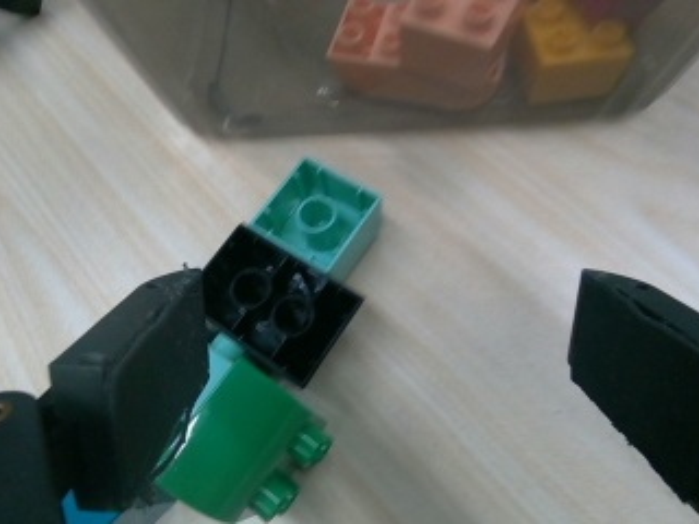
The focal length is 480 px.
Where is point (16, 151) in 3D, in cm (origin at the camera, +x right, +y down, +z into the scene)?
(-14.5, -4.8, 20.4)

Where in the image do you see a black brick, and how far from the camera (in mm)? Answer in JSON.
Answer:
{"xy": [280, 313], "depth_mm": 144}

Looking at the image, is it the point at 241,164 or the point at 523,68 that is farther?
the point at 241,164

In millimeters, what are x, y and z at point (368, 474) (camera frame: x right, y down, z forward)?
(6, 64, 143)

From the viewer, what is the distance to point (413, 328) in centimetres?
16.0

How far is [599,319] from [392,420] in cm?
8.1

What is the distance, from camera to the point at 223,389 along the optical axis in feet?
0.357

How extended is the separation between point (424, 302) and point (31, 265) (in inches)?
5.92

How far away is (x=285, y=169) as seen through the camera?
0.189m

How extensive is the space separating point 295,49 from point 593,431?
0.499 feet

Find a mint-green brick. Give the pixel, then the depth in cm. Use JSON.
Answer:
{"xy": [317, 221], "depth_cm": 16.1}

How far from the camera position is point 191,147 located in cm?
19.7

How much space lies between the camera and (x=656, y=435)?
0.073 m

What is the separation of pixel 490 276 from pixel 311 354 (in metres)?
0.069

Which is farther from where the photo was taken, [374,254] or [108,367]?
[374,254]

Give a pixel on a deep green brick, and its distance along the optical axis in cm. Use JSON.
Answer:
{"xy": [241, 448], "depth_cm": 10.9}

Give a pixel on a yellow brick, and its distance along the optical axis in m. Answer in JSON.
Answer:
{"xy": [569, 42], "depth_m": 0.157}

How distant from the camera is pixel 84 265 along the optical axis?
0.589ft

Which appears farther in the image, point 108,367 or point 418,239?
point 418,239

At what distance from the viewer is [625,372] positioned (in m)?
0.079

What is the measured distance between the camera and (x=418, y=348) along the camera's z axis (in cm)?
15.7
